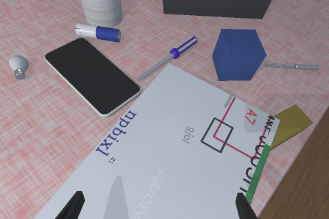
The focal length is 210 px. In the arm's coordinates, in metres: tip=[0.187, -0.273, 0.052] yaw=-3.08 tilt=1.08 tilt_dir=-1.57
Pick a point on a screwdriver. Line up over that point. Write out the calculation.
Screwdriver: pixel (174, 55)
Going straight down, the gripper lands at: (157, 204)
Offset right in the picture ≈ 0.017 m
Offset up in the picture ≈ 0.244 m
Picture right, in the arm's axes = (cos(yaw), sin(yaw)) = (cos(-3.08), sin(-3.08)) = (-0.998, -0.062)
Picture up, in the arm's axes = (-sin(yaw), cos(yaw)) = (0.062, -0.998)
Move = offset right * picture right + offset up * picture up = 0.017 * (-0.998, -0.062) + 0.244 * (0.062, -0.998) = (-0.002, -0.245) m
Goal = tip + move = (0.187, -0.273) + (-0.002, -0.245) = (0.185, -0.518) m
Distance to move = sqrt((-0.002)^2 + (-0.245)^2) = 0.245 m
Lined up already (within 0.02 m)? 0.245 >= 0.02, so no
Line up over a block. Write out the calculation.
Block: pixel (290, 125)
Going straight down, the gripper lands at: (157, 204)
Offset right in the picture ≈ 0.172 m
Offset up in the picture ≈ 0.111 m
Picture right, in the arm's axes = (cos(yaw), sin(yaw)) = (cos(-3.08), sin(-3.08)) = (-0.998, -0.062)
Picture up, in the arm's axes = (-sin(yaw), cos(yaw)) = (0.062, -0.998)
Move = offset right * picture right + offset up * picture up = 0.172 * (-0.998, -0.062) + 0.111 * (0.062, -0.998) = (-0.165, -0.121) m
Goal = tip + move = (0.187, -0.273) + (-0.165, -0.121) = (0.022, -0.394) m
Distance to move = sqrt((-0.165)^2 + (-0.121)^2) = 0.205 m
Lined up already (within 0.02 m)? 0.205 >= 0.02, so no
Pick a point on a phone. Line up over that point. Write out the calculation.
Phone: pixel (93, 77)
Going straight down, the gripper lands at: (157, 204)
Offset right in the picture ≈ -0.102 m
Offset up in the picture ≈ 0.187 m
Picture right, in the arm's axes = (cos(yaw), sin(yaw)) = (cos(-3.08), sin(-3.08)) = (-0.998, -0.062)
Picture up, in the arm's axes = (-sin(yaw), cos(yaw)) = (0.062, -0.998)
Move = offset right * picture right + offset up * picture up = -0.102 * (-0.998, -0.062) + 0.187 * (0.062, -0.998) = (0.113, -0.180) m
Goal = tip + move = (0.187, -0.273) + (0.113, -0.180) = (0.300, -0.453) m
Distance to move = sqrt(0.113^2 + (-0.180)^2) = 0.213 m
Lined up already (within 0.02 m)? 0.213 >= 0.02, so no
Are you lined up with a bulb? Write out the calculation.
Bulb: pixel (19, 66)
Going straight down, the gripper lands at: (157, 204)
Offset right in the picture ≈ -0.202 m
Offset up in the picture ≈ 0.187 m
Picture right, in the arm's axes = (cos(yaw), sin(yaw)) = (cos(-3.08), sin(-3.08)) = (-0.998, -0.062)
Picture up, in the arm's axes = (-sin(yaw), cos(yaw)) = (0.062, -0.998)
Move = offset right * picture right + offset up * picture up = -0.202 * (-0.998, -0.062) + 0.187 * (0.062, -0.998) = (0.213, -0.174) m
Goal = tip + move = (0.187, -0.273) + (0.213, -0.174) = (0.400, -0.447) m
Distance to move = sqrt(0.213^2 + (-0.174)^2) = 0.275 m
Lined up (within 0.02 m)? 0.275 >= 0.02, so no
